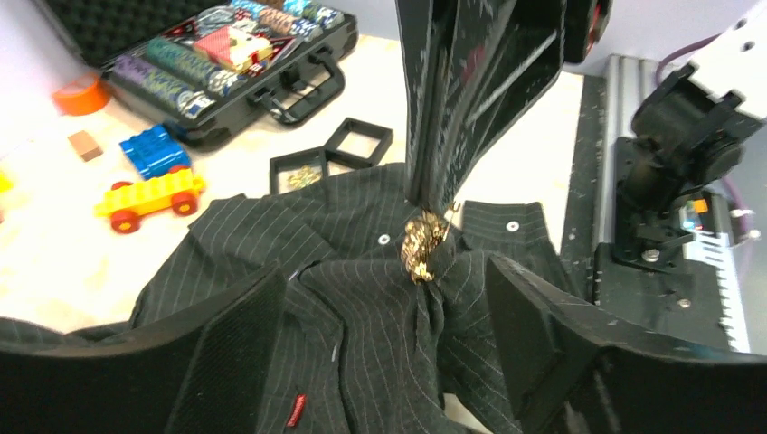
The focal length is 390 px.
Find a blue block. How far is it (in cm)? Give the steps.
Pixel: (156, 152)
Opposite edges: (134, 165), (178, 143)
Span in pixels = √((178 - 134)² + (165 - 143)²) = 49 px
Physical span ≈ 5.6 cm
Distance = focal length · physical span / span in pixels = 390 · 5.6 / 49 = 44.6 cm
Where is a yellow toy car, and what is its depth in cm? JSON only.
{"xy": [148, 198], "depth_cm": 43.4}
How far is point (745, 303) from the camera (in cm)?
37.3
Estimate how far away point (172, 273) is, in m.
0.34
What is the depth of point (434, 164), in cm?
13.9
